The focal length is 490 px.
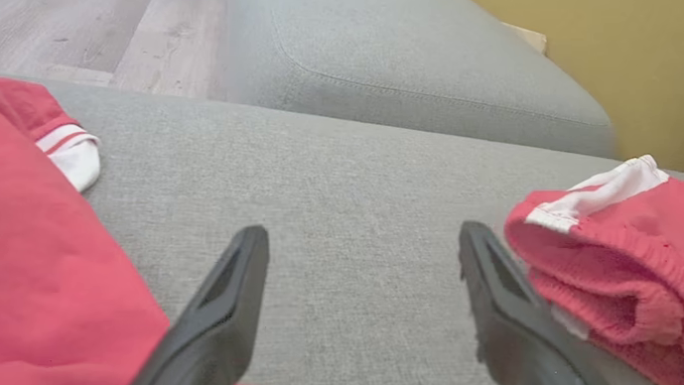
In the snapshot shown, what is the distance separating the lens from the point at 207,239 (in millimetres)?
238

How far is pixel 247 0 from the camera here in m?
0.86

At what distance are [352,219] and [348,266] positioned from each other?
0.04 metres

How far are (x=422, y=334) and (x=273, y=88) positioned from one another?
1.464 feet

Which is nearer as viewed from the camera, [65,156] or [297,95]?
[65,156]

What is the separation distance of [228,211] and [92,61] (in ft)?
3.57

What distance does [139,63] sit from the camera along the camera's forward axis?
1208 mm

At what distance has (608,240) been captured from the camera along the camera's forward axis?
8.24 inches

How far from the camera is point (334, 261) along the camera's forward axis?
0.803ft

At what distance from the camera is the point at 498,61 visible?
0.73 metres

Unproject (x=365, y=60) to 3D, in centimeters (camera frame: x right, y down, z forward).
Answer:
(3.0, -16.7, 61.3)

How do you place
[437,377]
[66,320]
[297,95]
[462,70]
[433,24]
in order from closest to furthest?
[66,320] < [437,377] < [297,95] < [462,70] < [433,24]

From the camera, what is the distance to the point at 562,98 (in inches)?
27.86

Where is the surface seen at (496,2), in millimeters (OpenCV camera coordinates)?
(384, -472, 1190)

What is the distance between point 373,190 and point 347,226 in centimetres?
4.7

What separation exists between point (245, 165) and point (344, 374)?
0.15 m

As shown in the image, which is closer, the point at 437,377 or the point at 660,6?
the point at 437,377

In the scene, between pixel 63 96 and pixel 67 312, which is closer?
pixel 67 312

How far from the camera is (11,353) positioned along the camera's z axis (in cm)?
15.2

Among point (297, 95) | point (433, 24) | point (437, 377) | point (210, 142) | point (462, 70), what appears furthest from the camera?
point (433, 24)

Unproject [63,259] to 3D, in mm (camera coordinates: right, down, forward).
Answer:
(-102, 25, 180)

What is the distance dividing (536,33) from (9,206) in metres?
1.03

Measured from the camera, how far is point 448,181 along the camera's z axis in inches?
13.57
